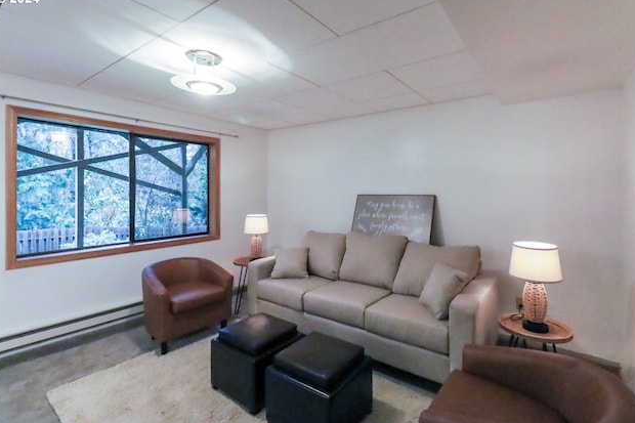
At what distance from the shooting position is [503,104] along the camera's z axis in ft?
9.33

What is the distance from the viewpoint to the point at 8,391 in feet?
7.37

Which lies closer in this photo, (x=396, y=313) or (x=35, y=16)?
(x=35, y=16)

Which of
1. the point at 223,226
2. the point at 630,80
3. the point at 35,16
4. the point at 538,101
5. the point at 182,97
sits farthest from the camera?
the point at 223,226

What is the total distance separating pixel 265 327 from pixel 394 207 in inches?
77.5

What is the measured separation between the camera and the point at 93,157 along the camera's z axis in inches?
128

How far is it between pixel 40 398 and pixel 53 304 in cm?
99

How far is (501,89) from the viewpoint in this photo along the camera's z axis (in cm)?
239

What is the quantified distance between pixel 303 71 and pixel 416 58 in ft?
2.76

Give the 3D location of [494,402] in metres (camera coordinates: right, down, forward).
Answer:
(0.86, 0.92, 1.49)

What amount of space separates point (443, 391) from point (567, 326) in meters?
1.59

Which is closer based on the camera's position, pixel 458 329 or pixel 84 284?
pixel 458 329

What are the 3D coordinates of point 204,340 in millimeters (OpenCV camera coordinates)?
(-1102, 1256, 3029)

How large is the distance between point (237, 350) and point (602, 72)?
3122mm

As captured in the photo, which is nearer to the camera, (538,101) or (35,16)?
(35,16)

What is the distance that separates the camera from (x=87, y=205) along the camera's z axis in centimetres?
324

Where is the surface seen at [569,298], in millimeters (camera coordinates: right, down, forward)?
(2160, 743, 2620)

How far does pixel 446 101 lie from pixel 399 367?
101 inches

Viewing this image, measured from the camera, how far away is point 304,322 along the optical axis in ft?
9.71

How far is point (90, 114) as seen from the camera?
3.03m

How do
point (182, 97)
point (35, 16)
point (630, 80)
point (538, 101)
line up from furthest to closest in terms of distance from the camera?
point (182, 97)
point (538, 101)
point (630, 80)
point (35, 16)

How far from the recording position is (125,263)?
337 cm

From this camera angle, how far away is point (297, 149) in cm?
446
